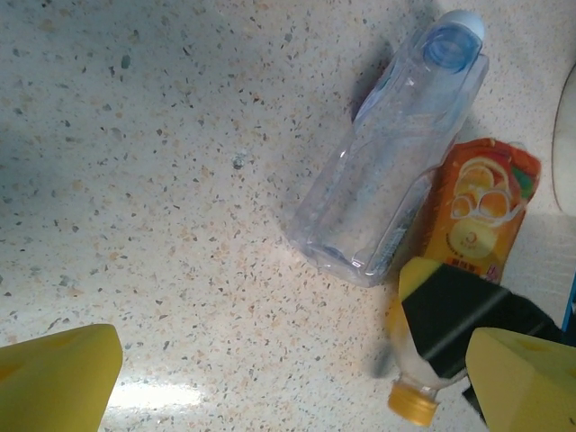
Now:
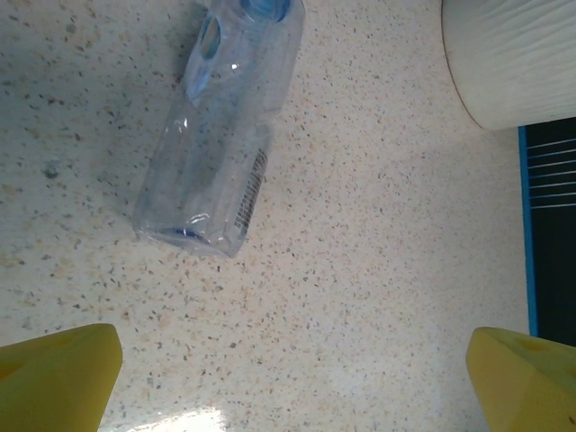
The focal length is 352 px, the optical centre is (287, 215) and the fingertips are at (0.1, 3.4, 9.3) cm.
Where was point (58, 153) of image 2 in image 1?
[247, 147]
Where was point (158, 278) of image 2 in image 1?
[284, 282]
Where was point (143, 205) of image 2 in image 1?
[293, 212]
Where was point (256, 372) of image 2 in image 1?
[327, 388]
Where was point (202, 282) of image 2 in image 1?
[313, 294]
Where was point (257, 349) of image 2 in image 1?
[334, 368]
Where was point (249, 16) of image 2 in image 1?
[428, 63]
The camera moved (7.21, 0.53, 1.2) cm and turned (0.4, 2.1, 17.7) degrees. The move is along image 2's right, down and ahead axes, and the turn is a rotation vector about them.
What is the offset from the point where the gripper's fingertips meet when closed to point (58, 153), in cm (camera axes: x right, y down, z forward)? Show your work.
Same point in image 1: (247, 147)
Lens distortion: small
Corrected for the turn = (247, 147) rotated by (-0.4, -2.1, -17.7) degrees = (216, 167)
Parallax in x = 216 - 58 = 158 px
Pixels from centre = 216 - 287 = -71 px
Depth = (focal length * move right - pixels from centre * move ahead) / parallax = (352 * 7.21 - (-71) * 1.2) / 158 = (2537.92 - (-85.2)) / 158 = 2623.12 / 158 = 16.6 cm
Right of the camera ~ -11.0 cm
Down from the camera ~ -3.0 cm
From the fingertips = (right, down, depth) - fingertips = (-11.0, -3.0, 16.6) - (0.1, 3.4, 9.3) = (-11.1, -6.4, 7.3) cm
Is that point where the fingertips would close? no
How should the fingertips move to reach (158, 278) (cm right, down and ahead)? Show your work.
Same point in image 1: (284, 282)
Lens distortion: small
Corrected for the turn = (284, 282) rotated by (-0.4, -2.1, -17.7) degrees = (292, 284)
Parallax in x = 292 - 158 = 134 px
Pixels from centre = 292 - 287 = 5 px
Depth = (focal length * move right - pixels from centre * move ahead) / parallax = (352 * 7.21 - 5 * 1.2) / 134 = (2537.92 - 6) / 134 = 2531.92 / 134 = 18.9 cm
Right of the camera = (x - centre x) * depth / focal length = (158 - 287) * 18.9 / 352 = -6.9 cm
Down from the camera = (y - centre y) * depth / focal length = (278 - 215) * 18.9 / 352 = 3.4 cm
From the fingertips = (right, down, depth) - fingertips = (-6.9, 3.4, 18.9) - (0.1, 3.4, 9.3) = (-7.0, 0.0, 9.6) cm
Is that point where the fingertips would close? no
